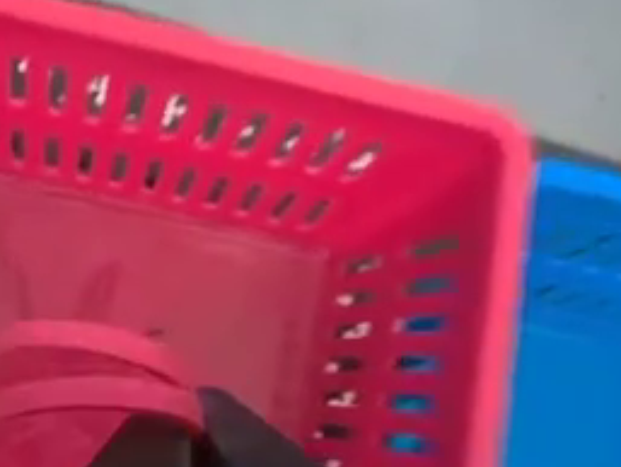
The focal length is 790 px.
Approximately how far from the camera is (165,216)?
17.2cm

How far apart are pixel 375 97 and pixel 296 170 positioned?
27 millimetres

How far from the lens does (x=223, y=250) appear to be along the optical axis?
0.571 feet

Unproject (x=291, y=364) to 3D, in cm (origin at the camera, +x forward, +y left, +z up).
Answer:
(17.4, 0.5, -2.9)

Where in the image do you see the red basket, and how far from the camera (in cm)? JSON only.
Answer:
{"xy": [419, 206], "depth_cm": 15.5}

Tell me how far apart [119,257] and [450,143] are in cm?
7.1

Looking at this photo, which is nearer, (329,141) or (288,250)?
(329,141)

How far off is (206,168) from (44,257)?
0.04 meters

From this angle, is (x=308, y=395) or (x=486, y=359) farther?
(x=308, y=395)

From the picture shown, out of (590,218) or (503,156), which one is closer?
(503,156)

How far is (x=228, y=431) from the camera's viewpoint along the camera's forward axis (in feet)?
0.29

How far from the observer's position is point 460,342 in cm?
13.3

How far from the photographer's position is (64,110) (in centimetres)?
13.7

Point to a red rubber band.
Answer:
(85, 388)

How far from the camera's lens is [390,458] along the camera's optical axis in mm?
141

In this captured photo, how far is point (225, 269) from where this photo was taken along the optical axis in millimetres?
173

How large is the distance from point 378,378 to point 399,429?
14 millimetres

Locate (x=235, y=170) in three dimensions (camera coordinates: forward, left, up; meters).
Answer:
(0.154, 0.015, 0.012)

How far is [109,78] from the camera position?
128 mm
